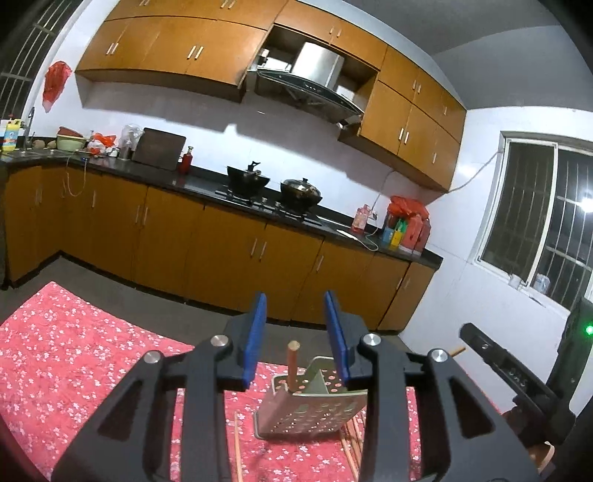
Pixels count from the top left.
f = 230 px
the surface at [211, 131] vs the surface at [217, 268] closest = the surface at [217, 268]
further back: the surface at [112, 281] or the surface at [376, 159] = the surface at [376, 159]
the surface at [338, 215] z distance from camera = 1.97 m
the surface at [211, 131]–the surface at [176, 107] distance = 0.40 m
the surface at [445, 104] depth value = 1.51 m
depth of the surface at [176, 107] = 1.42 m
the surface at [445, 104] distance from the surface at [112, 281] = 3.12 m
